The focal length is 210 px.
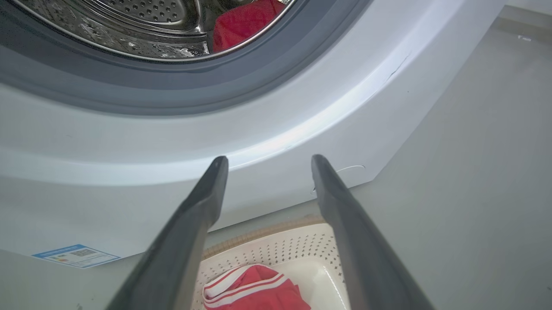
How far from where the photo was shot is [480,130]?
589mm

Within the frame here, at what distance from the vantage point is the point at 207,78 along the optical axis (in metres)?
0.229

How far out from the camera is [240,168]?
27.2 cm

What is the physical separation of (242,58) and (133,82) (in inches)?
4.44

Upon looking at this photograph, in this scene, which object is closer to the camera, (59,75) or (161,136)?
(59,75)

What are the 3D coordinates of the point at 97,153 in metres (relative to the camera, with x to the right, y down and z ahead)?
(-0.174, 0.004, 0.206)

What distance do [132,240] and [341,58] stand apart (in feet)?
1.239

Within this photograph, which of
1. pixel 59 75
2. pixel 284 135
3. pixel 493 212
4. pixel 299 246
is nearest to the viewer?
pixel 59 75

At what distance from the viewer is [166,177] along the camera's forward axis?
9.82 inches

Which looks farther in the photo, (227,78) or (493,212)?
(493,212)

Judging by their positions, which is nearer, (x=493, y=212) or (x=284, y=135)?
(x=284, y=135)

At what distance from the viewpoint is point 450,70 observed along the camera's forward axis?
0.260 meters

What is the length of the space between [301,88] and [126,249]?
1.192ft

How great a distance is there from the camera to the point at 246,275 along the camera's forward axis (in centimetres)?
35.0

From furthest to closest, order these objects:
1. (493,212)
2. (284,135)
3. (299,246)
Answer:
(493,212), (299,246), (284,135)

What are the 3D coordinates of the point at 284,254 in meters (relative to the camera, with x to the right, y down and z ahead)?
(0.019, 0.175, 0.355)

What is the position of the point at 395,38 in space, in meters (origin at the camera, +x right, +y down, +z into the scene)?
(0.126, -0.116, 0.215)

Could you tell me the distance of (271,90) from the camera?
0.218 m

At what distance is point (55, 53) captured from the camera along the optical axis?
0.573 feet

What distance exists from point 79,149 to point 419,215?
22.85 inches

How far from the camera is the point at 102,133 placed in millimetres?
192

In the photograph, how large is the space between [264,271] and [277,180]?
0.161 m

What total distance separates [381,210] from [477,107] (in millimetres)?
525
